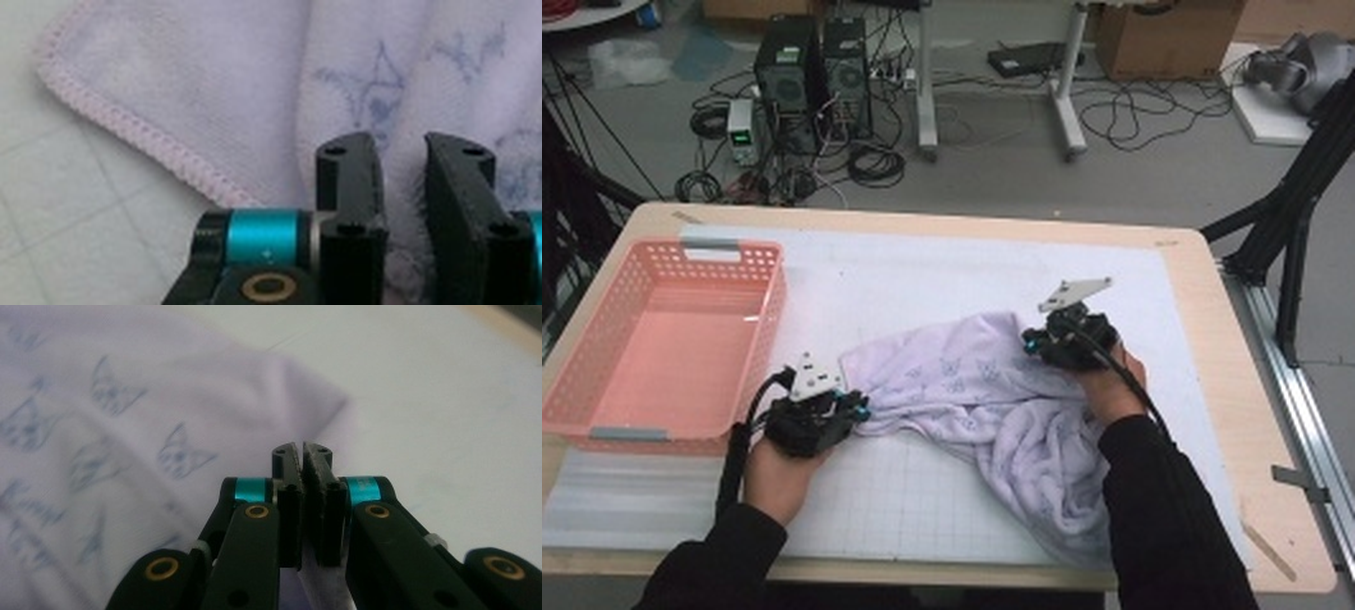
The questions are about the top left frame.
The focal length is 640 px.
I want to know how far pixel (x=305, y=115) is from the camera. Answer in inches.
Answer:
~4.7 inches
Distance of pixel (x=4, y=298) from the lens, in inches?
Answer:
~4.7 inches
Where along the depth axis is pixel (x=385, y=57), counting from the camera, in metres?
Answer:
~0.134 metres
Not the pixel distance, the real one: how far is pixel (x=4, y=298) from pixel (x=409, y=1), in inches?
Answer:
~4.2 inches
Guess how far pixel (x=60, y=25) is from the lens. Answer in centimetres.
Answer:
~15.3 centimetres
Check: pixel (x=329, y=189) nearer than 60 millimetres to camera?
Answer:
no
